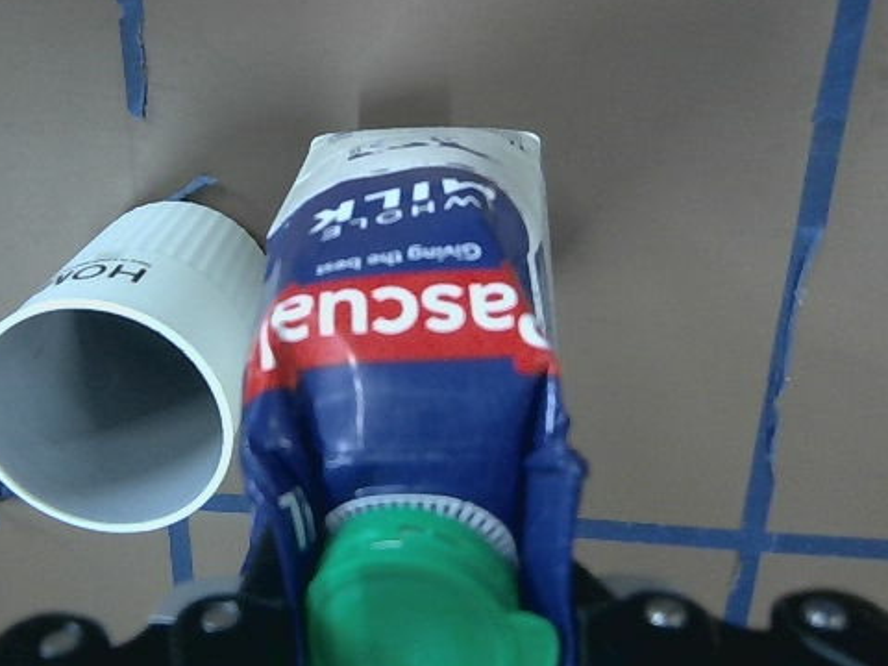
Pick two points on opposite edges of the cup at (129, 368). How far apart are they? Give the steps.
Actual size ≈ 12.0 cm
Endpoints: (36, 508), (229, 219)
Size in the image = √((229 - 36)² + (508 - 219)²) = 348 px
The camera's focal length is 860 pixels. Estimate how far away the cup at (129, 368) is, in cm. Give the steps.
Distance from the camera = focal length · actual size / size in the image = 860 · 12.0 / 348 = 29.7 cm
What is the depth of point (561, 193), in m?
0.314
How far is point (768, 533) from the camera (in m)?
0.352
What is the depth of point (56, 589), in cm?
41.7
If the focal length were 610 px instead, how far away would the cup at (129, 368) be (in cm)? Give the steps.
Distance from the camera = focal length · actual size / size in the image = 610 · 12.0 / 348 = 21.0 cm
